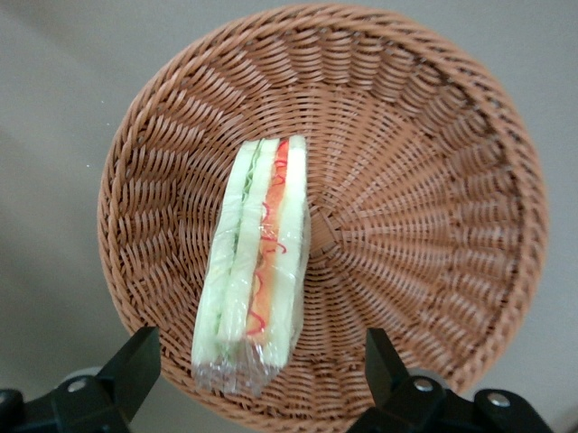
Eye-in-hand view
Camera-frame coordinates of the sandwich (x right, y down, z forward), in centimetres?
(-2.0, 2.1, 18.8)
